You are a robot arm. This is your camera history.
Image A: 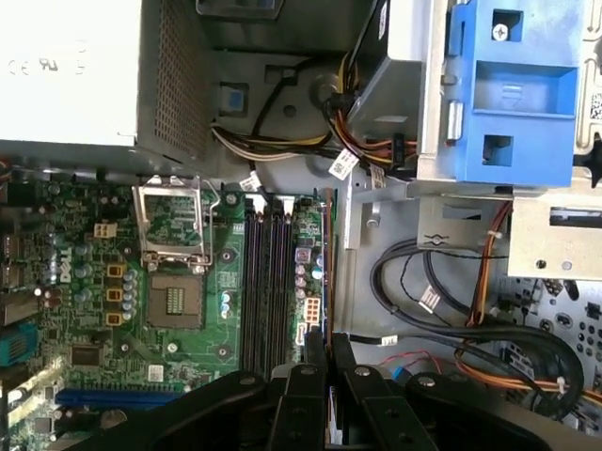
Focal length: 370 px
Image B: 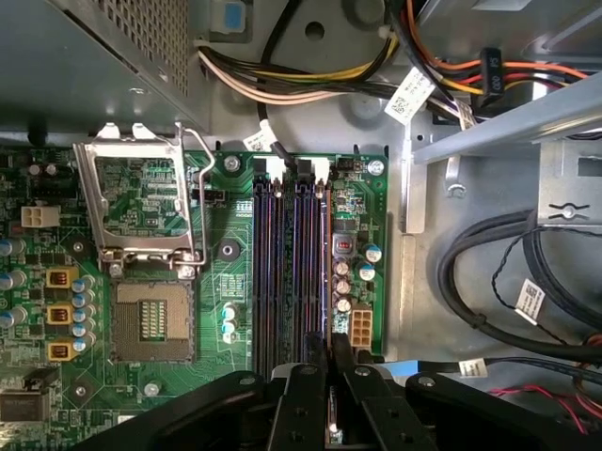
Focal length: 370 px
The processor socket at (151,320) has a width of 0.041 m.
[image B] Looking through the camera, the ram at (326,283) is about 0.181 m away.
